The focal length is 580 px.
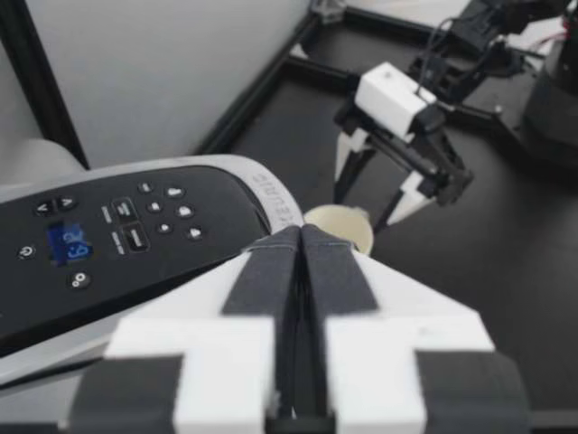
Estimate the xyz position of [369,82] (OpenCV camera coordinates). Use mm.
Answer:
(54, -112, 493)

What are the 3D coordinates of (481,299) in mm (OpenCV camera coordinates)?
(184, 90, 607)

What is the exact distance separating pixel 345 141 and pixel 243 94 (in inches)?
10.74

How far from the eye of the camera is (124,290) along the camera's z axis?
0.262 metres

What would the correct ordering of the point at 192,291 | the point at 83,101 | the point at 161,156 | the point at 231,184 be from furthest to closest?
the point at 161,156, the point at 83,101, the point at 231,184, the point at 192,291

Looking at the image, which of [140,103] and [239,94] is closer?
[140,103]

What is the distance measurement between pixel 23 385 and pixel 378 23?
0.807m

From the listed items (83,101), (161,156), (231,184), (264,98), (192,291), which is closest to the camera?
(192,291)

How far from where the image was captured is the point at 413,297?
0.076m

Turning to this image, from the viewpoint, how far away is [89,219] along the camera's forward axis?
0.287m

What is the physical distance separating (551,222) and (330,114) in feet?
1.039

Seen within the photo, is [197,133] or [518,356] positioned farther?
[197,133]

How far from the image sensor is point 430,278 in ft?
2.051

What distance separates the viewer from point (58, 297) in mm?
255

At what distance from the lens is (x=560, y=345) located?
0.570 m

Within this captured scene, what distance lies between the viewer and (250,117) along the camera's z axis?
2.577 feet

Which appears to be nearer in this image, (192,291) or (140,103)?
(192,291)

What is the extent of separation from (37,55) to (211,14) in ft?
0.880

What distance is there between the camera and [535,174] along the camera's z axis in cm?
72.6

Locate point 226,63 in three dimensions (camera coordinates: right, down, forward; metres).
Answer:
(-0.101, -0.189, 0.722)

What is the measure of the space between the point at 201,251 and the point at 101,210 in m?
0.057

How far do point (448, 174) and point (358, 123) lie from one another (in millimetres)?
98

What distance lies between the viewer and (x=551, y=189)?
2.332ft
